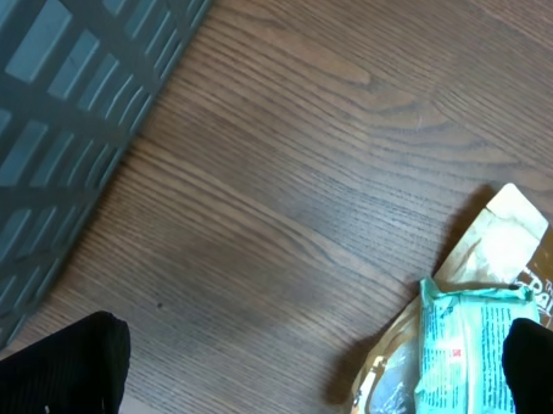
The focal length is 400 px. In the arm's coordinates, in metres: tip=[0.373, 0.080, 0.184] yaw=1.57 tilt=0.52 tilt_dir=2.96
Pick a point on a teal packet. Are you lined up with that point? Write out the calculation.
Teal packet: pixel (467, 317)
Going straight down, the gripper lands at: (285, 256)
Gap right in the picture ≈ 0.114 m
Gap up in the picture ≈ -0.035 m
Picture right, in the arm's axes = (cos(yaw), sin(yaw)) = (cos(1.57), sin(1.57)) = (0.001, 1.000)
Picture up, in the arm's axes = (-sin(yaw), cos(yaw)) = (-1.000, 0.001)
Move = gap right × picture right + gap up × picture up = 0.114 × (0.001, 1.000) + (-0.035) × (-1.000, 0.001) = (0.035, 0.114) m
Target = tip + move = (0.373, 0.080) + (0.035, 0.114) = (0.408, 0.194) m
Length of the move = √(0.035² + 0.114²) = 0.119 m
Lined up (within 0.02 m)? 0.119 ≥ 0.02, so no
